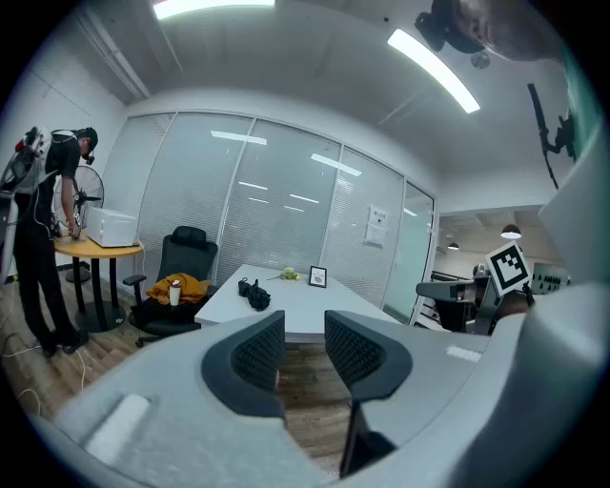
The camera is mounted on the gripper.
Measured in 3D, the distance from the umbrella at <255, 293> to the surface at <240, 124> is 1.84 metres.
Measured in 3D, the distance from the surface at <362, 244> to the surface at <286, 142> is 1.54 metres.
Measured in 3D, the distance from the surface at <384, 269> to the surface at <336, 197> is 1.19 metres.
